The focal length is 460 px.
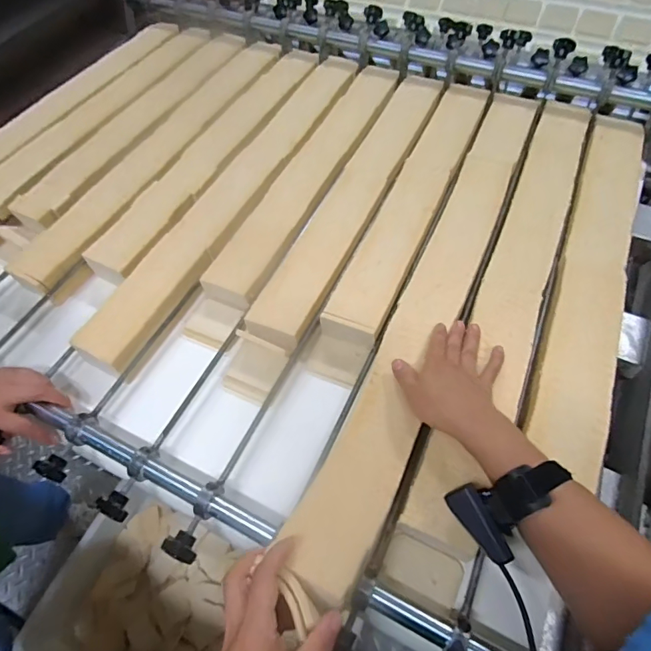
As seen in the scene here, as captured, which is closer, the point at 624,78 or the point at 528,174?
the point at 528,174

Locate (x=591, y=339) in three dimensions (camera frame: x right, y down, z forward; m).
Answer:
(0.312, 0.017, 0.541)

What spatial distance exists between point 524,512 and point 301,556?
0.639 feet

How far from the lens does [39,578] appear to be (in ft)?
4.04

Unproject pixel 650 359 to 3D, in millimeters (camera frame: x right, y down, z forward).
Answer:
(416, 43, 592)

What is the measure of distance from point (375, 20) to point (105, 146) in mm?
571

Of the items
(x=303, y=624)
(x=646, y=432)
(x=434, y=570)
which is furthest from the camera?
(x=646, y=432)

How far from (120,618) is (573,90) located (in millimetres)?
1340

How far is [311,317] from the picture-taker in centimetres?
59.1

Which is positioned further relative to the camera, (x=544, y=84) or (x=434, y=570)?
(x=544, y=84)

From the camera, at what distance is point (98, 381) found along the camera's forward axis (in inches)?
24.34

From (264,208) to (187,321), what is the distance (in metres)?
0.20

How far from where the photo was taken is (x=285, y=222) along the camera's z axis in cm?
65.1

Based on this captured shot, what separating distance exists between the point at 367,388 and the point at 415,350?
3.02 inches

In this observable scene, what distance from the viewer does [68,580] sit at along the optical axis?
1.00m

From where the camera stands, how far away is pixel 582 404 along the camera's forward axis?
1.655 feet

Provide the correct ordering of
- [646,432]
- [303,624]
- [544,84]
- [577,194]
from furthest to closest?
[544,84] → [577,194] → [646,432] → [303,624]

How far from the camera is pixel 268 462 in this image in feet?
1.81

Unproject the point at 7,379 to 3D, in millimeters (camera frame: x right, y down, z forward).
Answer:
(-363, 61, 527)

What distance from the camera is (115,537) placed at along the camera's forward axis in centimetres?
111.4

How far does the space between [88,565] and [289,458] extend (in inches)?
31.55

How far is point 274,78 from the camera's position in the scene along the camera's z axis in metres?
0.80

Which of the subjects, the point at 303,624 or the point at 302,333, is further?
the point at 302,333
